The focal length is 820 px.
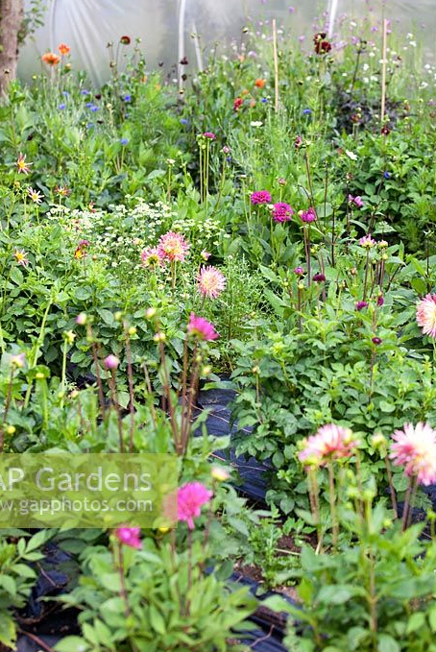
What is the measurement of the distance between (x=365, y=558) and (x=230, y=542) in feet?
1.47

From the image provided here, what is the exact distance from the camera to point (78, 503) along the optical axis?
1804 mm

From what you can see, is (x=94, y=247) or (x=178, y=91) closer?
(x=94, y=247)

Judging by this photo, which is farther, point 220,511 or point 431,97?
point 431,97

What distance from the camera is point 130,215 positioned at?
390 cm

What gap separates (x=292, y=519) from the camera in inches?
84.7

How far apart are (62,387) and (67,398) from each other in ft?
0.62

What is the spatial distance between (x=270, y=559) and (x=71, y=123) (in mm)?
3566

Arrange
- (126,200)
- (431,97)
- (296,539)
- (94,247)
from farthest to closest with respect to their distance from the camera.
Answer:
(431,97) → (126,200) → (94,247) → (296,539)

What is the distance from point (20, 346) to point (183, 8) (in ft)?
20.9

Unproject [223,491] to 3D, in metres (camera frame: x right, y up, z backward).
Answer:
(0.01, -0.38, -1.89)

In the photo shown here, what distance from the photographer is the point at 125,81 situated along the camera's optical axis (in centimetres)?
626

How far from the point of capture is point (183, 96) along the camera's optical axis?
6.50 metres

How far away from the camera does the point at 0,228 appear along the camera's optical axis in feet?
11.7

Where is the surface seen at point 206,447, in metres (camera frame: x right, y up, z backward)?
(-0.02, -0.27, -1.82)

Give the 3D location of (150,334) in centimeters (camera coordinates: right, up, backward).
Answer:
(-23, -3, -284)

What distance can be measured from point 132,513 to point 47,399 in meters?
0.46

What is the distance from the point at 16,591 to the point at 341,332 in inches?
44.7

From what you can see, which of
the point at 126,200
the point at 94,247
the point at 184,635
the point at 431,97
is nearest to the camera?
the point at 184,635

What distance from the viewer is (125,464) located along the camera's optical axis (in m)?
1.79

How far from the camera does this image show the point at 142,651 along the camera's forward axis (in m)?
1.48

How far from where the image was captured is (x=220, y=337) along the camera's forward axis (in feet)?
11.2

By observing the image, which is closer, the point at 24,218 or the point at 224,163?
the point at 24,218
